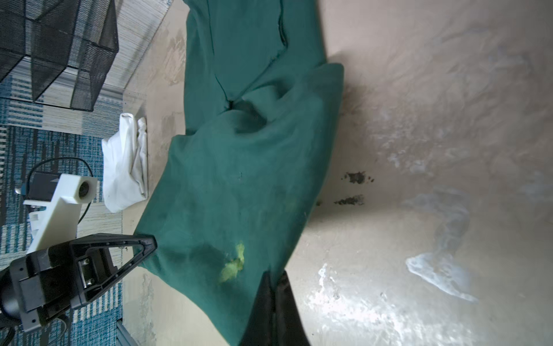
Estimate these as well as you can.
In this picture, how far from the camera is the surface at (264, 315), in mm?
approximately 65 millimeters
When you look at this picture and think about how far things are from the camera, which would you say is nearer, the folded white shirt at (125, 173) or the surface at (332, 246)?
the surface at (332, 246)
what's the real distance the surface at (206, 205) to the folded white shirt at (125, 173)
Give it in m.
approximately 0.353 meters
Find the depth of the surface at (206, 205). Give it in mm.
approximately 242 millimeters
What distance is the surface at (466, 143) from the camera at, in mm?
approximately 111 millimeters
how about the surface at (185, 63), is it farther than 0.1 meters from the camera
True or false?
true
